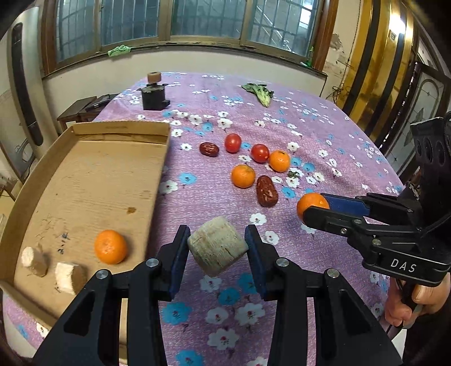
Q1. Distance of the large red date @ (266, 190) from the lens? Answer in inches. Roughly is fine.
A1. Roughly 8 inches.

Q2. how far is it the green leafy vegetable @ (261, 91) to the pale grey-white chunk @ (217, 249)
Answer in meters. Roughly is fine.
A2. Close to 0.54 meters.

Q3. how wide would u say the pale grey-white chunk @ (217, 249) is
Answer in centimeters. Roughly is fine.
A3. Probably around 3 centimeters.

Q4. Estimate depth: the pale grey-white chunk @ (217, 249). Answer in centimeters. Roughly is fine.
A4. That's 9 centimeters.

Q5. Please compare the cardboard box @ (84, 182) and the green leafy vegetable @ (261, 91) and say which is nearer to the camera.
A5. The cardboard box sits closer.

